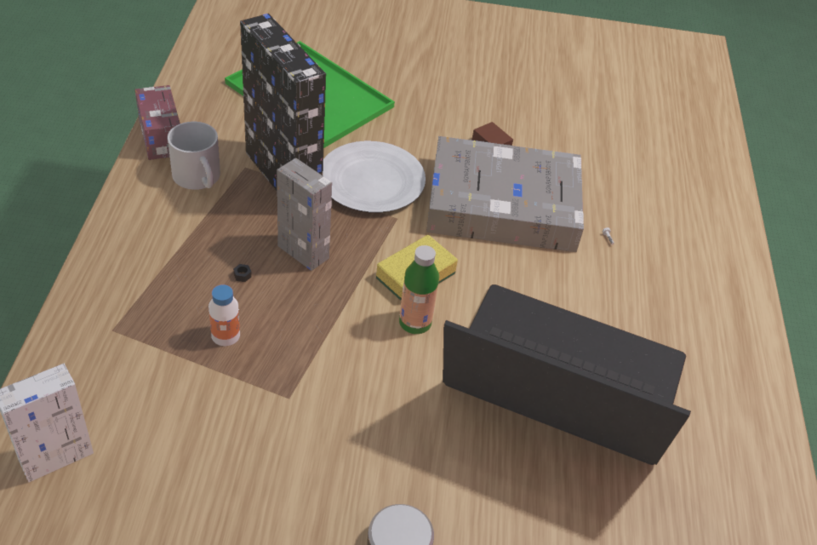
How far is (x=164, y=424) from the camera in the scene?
135.9cm

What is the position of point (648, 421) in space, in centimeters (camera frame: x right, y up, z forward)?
(31.4, -19.5, 126.1)

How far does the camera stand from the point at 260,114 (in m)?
1.640

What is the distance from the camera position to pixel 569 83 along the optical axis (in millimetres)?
2014

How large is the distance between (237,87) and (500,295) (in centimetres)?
70.3

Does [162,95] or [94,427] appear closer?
[94,427]

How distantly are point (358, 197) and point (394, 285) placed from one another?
23.3 centimetres

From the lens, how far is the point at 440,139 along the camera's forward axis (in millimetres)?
1758

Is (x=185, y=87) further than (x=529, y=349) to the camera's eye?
Yes

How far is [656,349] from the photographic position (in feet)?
4.983

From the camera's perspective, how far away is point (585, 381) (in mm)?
1234

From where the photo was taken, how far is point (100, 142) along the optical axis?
3.113m

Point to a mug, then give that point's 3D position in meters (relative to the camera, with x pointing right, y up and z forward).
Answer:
(197,163), at (-0.360, 0.187, 1.653)

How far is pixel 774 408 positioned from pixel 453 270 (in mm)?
542

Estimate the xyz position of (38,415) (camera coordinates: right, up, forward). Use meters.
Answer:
(-0.461, -0.179, 1.203)

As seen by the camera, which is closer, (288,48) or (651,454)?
(651,454)

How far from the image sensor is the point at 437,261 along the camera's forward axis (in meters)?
1.578

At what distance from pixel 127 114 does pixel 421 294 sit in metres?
2.095
